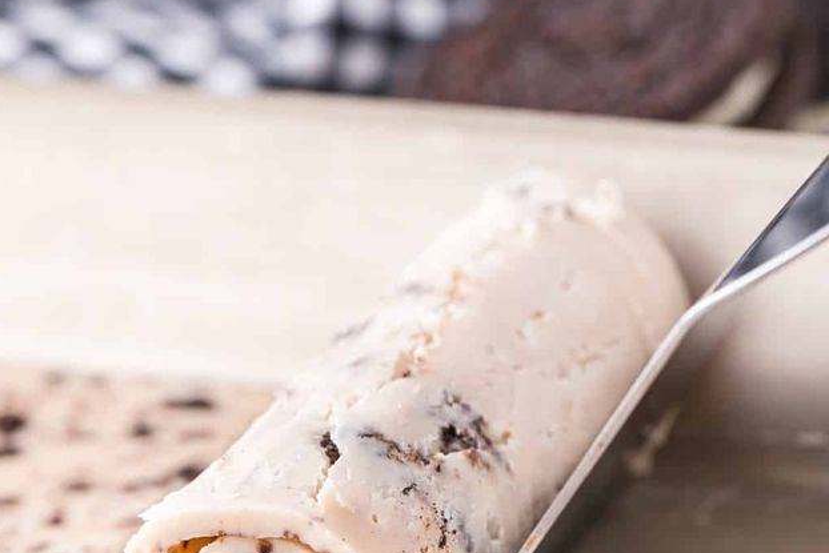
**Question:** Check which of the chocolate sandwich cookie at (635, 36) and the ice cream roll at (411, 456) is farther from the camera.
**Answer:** chocolate sandwich cookie

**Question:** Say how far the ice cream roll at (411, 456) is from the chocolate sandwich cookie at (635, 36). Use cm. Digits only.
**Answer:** 14.1

